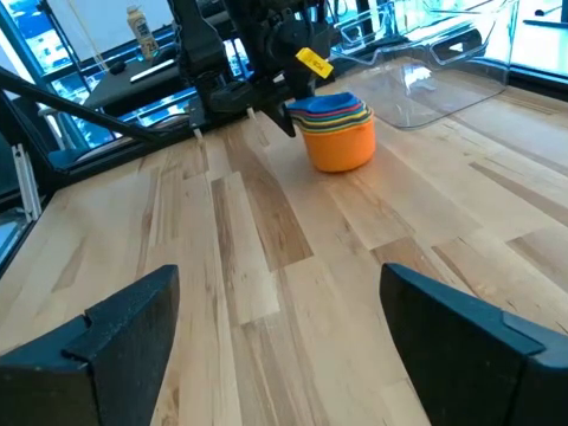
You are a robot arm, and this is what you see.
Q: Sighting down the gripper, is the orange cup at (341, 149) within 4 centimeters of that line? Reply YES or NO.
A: NO
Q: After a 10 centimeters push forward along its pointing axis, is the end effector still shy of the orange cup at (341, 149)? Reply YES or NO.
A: YES
